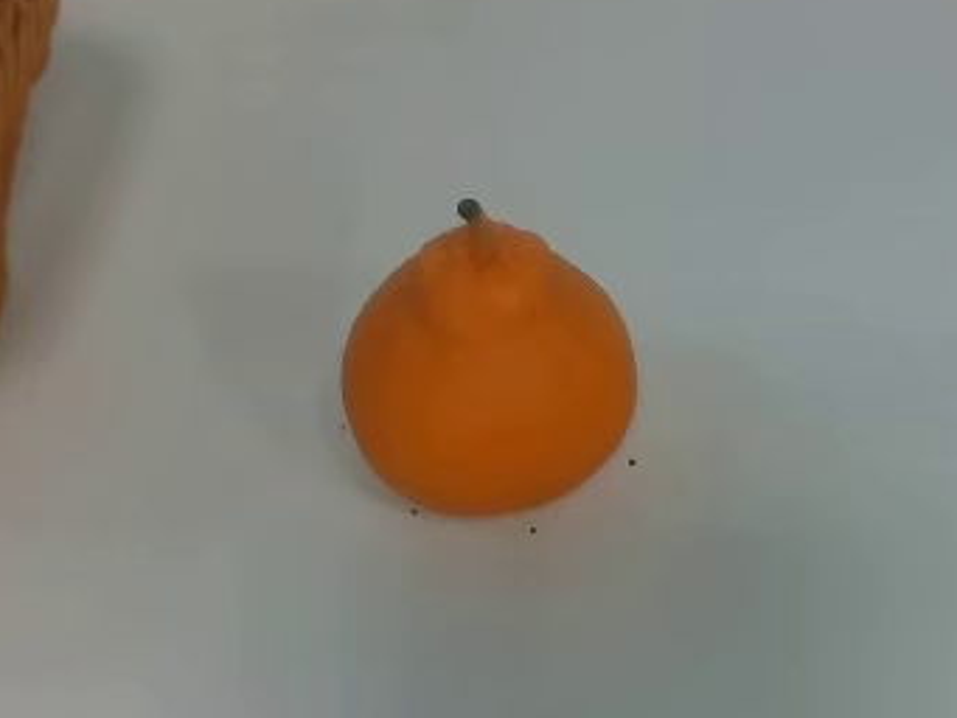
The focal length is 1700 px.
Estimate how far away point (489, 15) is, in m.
0.678
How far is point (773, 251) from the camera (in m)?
0.578
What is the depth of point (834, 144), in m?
0.618
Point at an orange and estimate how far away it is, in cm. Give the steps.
Location: (489, 371)
Edge pixels: (385, 483), (589, 278)
Apparent span = √((589 − 385)² + (483 − 278)²) = 289 px
Actual span ≈ 8.1 cm
Depth = focal length × actual span / apparent span = 1700 × 8.1 / 289 = 47.6 cm
